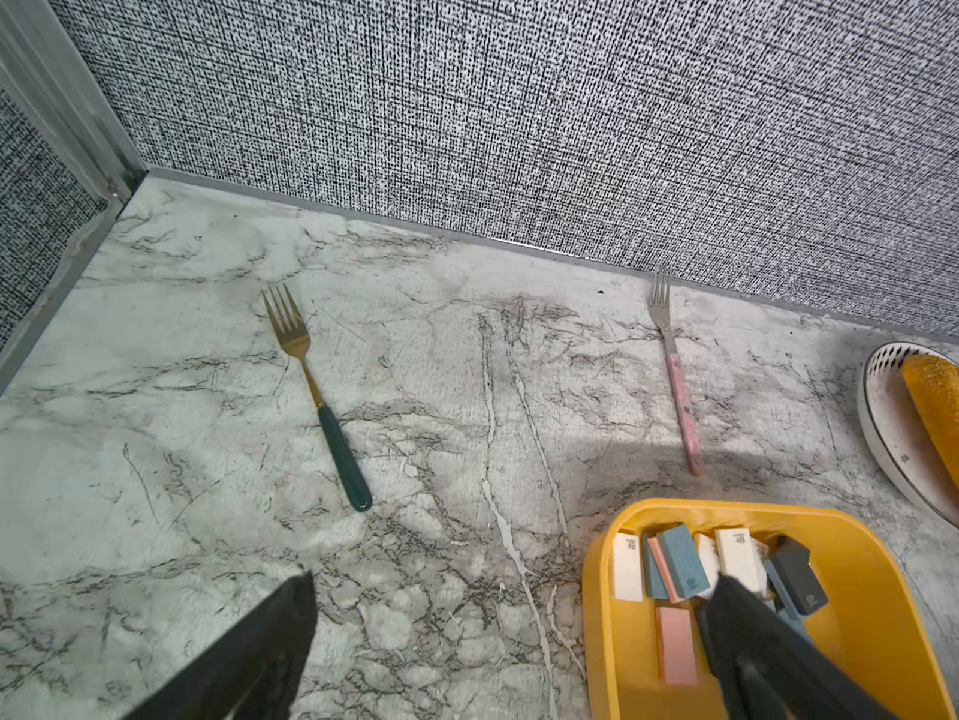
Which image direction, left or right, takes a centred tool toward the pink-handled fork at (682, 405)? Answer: right
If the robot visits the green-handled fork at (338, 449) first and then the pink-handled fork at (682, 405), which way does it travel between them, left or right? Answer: right
